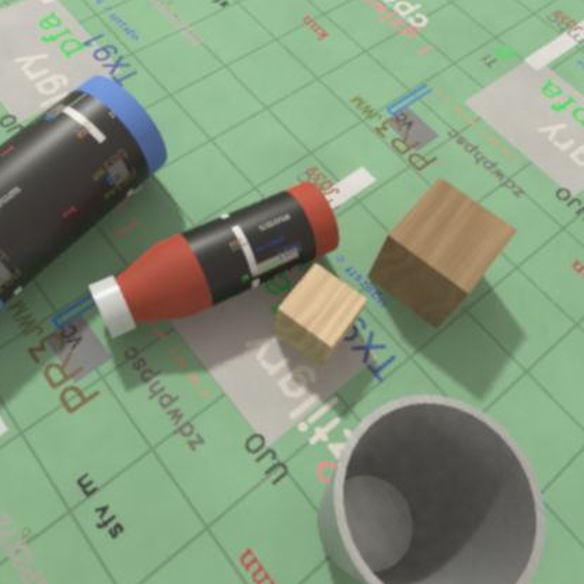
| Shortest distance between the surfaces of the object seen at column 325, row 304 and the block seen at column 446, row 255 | 2.9 cm |
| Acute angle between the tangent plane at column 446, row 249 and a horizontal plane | 0° |
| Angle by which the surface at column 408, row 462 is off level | 84° |
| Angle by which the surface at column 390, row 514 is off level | 0° |
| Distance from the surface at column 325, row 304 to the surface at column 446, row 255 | 6.7 cm |
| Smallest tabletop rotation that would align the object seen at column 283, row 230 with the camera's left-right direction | 29° |
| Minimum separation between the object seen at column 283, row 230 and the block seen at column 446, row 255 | 2.2 cm |
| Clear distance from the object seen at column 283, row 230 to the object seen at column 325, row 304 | 0.8 cm |
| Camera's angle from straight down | 25° |
